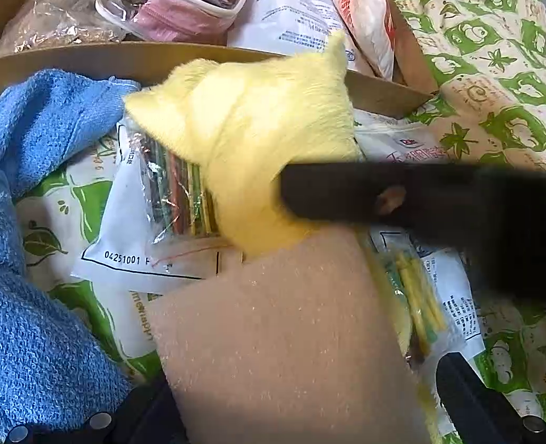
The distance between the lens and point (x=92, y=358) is nine centimetres.
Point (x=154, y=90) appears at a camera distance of twelve centimetres.
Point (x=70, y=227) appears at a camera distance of twelve centimetres.
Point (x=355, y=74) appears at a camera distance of seventeen centimetres.
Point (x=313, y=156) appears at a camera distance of ten centimetres.
